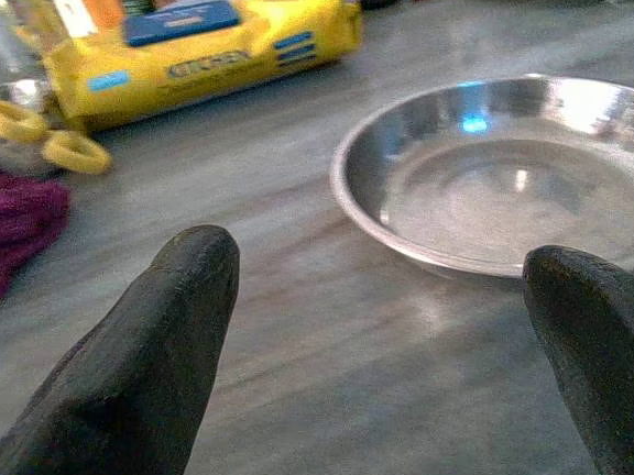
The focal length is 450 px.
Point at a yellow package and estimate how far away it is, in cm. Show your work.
Location: (110, 84)
Opposite edges: (56, 93), (359, 9)
Size in the image = √((359 − 56)² + (93 − 9)²) = 314 px
Physical size ≈ 23.7 cm
Depth = focal length × physical size ÷ size in the image = 450 × 23.7 ÷ 314 = 34.0 cm
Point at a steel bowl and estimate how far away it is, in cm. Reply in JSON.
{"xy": [467, 175], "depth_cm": 22.5}
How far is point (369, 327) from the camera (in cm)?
16.7
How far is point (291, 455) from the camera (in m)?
0.135
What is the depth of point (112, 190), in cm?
28.6
